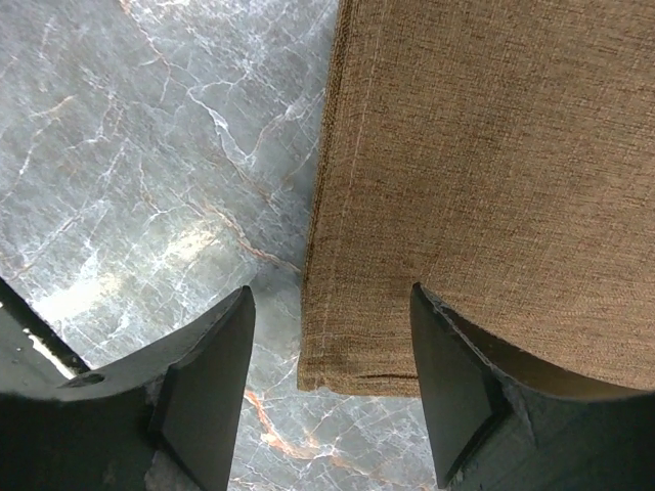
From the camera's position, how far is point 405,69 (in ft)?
0.408

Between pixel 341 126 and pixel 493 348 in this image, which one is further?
pixel 341 126

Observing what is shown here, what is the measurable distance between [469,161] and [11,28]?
0.134m

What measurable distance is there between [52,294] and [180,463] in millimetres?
109

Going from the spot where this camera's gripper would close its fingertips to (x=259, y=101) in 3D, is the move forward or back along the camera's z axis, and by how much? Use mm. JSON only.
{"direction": "back", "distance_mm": 20}

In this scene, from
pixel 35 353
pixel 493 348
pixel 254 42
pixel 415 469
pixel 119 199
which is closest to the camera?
pixel 493 348

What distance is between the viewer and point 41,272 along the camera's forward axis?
15.4 centimetres

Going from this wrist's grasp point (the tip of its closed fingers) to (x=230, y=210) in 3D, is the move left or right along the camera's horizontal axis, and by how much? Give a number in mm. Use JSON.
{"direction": "left", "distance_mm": 33}

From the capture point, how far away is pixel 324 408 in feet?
0.606

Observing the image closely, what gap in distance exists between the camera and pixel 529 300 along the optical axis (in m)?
0.159

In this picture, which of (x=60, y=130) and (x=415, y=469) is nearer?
(x=60, y=130)

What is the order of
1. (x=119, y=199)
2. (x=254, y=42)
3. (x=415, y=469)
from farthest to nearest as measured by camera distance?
(x=415, y=469), (x=119, y=199), (x=254, y=42)

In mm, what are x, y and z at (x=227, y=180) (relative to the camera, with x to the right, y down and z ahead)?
(-31, -20, 140)

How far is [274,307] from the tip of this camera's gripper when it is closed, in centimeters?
2.5

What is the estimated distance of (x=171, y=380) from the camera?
0.248 feet

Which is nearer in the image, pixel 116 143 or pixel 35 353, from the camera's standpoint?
pixel 116 143

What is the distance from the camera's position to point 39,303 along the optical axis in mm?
160

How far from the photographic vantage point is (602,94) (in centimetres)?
12.7

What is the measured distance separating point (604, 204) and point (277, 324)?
0.120m

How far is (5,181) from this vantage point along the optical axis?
139 millimetres

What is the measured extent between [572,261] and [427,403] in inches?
2.98

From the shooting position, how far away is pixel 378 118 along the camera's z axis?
0.130 meters

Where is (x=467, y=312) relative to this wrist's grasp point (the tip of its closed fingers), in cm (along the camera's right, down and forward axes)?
(5.0, 0.7, 1.2)

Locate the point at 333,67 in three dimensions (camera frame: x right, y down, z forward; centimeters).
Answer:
(0.2, -5.0, 12.4)

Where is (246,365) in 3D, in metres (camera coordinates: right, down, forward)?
(-0.024, 0.036, 0.134)

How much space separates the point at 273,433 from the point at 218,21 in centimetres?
15.9

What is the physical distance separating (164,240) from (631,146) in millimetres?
152
